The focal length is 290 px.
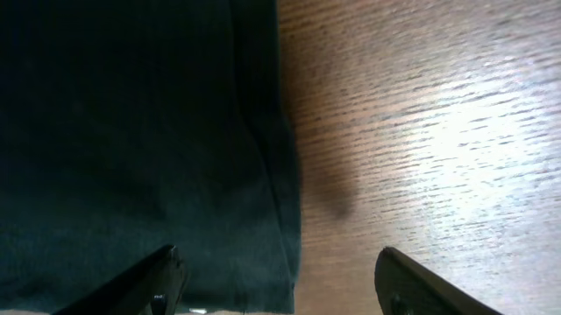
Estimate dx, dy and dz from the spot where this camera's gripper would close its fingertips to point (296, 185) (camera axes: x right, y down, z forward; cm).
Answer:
(0.7, -2.5, 0.7)

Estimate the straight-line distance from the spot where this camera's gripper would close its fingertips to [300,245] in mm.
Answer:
24

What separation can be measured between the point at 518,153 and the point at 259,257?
10.1 cm

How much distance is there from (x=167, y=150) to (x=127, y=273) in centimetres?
4.1

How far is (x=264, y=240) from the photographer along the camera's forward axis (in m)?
0.115

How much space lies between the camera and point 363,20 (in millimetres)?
76

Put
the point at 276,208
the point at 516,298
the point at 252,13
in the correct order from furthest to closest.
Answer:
the point at 516,298
the point at 276,208
the point at 252,13

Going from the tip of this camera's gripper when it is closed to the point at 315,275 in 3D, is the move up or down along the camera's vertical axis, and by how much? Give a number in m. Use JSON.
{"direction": "down", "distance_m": 0.018}

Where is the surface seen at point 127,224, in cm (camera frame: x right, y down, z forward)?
(-6.1, 2.7, 11.4)

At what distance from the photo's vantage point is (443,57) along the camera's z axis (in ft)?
0.260

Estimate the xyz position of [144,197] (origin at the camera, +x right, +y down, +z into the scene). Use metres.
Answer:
(-0.051, 0.015, 0.107)

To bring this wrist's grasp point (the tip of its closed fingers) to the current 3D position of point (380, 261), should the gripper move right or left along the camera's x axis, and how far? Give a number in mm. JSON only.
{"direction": "right", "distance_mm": 34}

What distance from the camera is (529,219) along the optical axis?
10.5cm

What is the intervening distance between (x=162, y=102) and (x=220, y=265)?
73 millimetres

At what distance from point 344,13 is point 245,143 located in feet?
0.158

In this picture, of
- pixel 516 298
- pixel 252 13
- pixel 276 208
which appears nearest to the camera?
pixel 252 13

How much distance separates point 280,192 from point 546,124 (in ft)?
0.285

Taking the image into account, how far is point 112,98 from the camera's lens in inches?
3.49

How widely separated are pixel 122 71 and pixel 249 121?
4.1 centimetres

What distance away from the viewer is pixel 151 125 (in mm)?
93

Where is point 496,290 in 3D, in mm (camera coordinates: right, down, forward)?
(97, 59, 125)

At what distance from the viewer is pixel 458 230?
11.0cm

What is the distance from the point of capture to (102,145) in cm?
9.7

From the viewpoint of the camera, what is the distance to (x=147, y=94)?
3.46 inches

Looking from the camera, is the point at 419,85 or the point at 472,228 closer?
the point at 419,85

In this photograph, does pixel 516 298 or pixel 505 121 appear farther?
pixel 516 298

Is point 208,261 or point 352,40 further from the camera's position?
point 208,261
